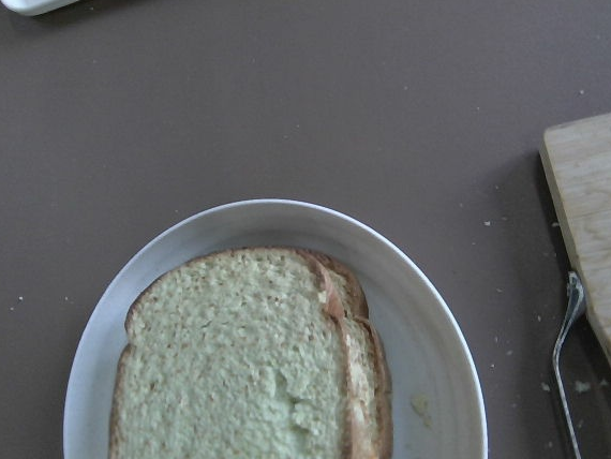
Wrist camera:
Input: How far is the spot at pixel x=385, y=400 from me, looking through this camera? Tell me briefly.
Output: I'd say 214 millimetres.
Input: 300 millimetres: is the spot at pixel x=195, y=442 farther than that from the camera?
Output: No
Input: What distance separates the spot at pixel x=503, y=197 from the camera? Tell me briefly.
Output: The camera is 227 millimetres from the spot at pixel x=503, y=197.
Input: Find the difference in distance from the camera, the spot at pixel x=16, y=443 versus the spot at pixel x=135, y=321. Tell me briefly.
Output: 53 millimetres more distance.
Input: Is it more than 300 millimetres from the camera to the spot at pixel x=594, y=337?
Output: No
